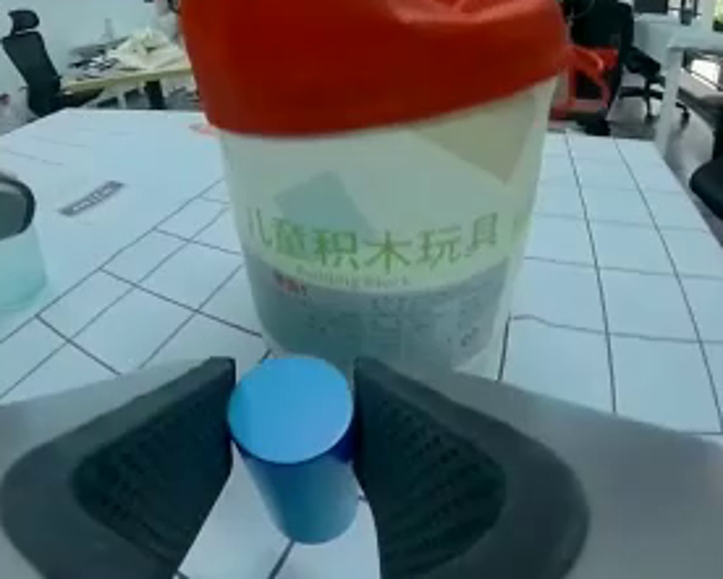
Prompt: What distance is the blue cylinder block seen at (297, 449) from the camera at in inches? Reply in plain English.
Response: The distance between the camera and the blue cylinder block seen at (297, 449) comes out to 4.3 inches.

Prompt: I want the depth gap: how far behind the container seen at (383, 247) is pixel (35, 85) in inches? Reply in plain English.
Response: Relative to the camera, pixel (35, 85) is deeper than the container seen at (383, 247) by 77.6 inches.

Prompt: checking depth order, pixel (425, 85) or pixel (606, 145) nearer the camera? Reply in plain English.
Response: Comparing pixel (425, 85) and pixel (606, 145), the smaller distance from the camera belongs to pixel (425, 85).

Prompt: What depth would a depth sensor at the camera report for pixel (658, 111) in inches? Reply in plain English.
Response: Pixel (658, 111) sits 101.0 inches from the camera.

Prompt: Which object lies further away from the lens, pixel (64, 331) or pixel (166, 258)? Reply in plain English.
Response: Ranking pixel (64, 331) and pixel (166, 258) by depth, the farther comes out as pixel (166, 258).

